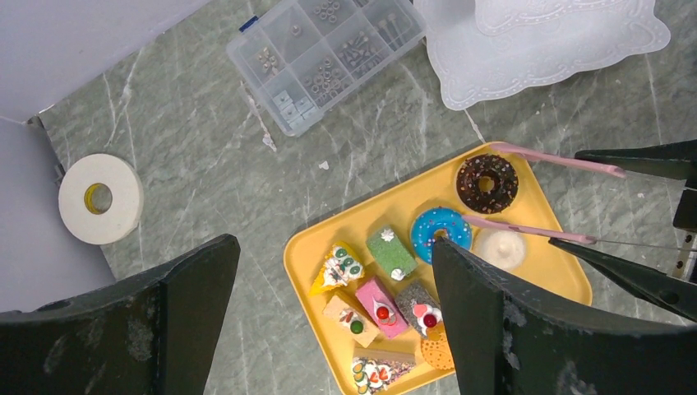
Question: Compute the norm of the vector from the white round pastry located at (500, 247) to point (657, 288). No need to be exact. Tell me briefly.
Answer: ~17 cm

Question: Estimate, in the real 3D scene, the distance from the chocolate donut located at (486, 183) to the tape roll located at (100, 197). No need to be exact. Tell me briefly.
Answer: Close to 50 cm.

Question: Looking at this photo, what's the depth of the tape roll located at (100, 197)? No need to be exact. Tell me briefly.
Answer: Roughly 48 cm.

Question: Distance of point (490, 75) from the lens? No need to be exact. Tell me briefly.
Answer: Its depth is about 41 cm.

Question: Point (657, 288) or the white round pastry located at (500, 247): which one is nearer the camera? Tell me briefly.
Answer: The nearer one is point (657, 288).

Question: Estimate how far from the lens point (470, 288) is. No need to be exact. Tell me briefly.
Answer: Its depth is about 10 cm.

